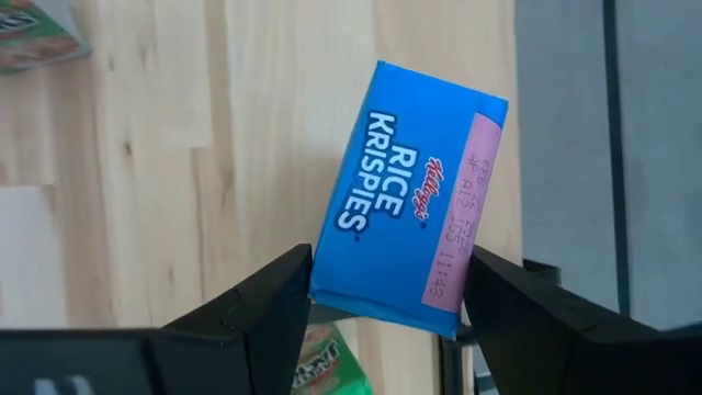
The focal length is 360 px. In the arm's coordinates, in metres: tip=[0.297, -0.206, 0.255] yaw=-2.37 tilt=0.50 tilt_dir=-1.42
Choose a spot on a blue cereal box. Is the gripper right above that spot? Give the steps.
Blue cereal box: at (410, 190)
Going straight down, the gripper lands at: (390, 261)
Offset right in the image ~ 0.000 m
Offset up in the image ~ 0.021 m
Image right, in the arm's axes = (cos(yaw), sin(yaw)) = (cos(-2.37), sin(-2.37)) = (-0.717, -0.697)
Image up, in the arm's axes = (-sin(yaw), cos(yaw)) = (0.697, -0.717)
Move = offset right * image right + offset up * image up = 0.000 * (-0.717, -0.697) + 0.021 * (0.697, -0.717) = (0.015, -0.015) m
Target = tip + move = (0.297, -0.206) + (0.015, -0.015) = (0.312, -0.221) m
Distance to move = sqrt(0.015**2 + (-0.015)**2) = 0.021 m
Lined up (within 0.02 m)? 0.021 >= 0.02, so no
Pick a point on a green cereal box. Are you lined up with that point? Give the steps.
Green cereal box: at (42, 40)
Going straight down, the gripper lands at: (390, 261)
Offset right in the image ~ -0.192 m
Offset up in the image ~ 0.144 m
Image right, in the arm's axes = (cos(yaw), sin(yaw)) = (cos(-2.37), sin(-2.37)) = (-0.717, -0.697)
Image up, in the arm's axes = (-sin(yaw), cos(yaw)) = (0.697, -0.717)
Move = offset right * image right + offset up * image up = -0.192 * (-0.717, -0.697) + 0.144 * (0.697, -0.717) = (0.238, 0.031) m
Target = tip + move = (0.297, -0.206) + (0.238, 0.031) = (0.535, -0.175) m
Distance to move = sqrt(0.238**2 + 0.031**2) = 0.240 m
Lined up (within 0.02 m)? 0.240 >= 0.02, so no
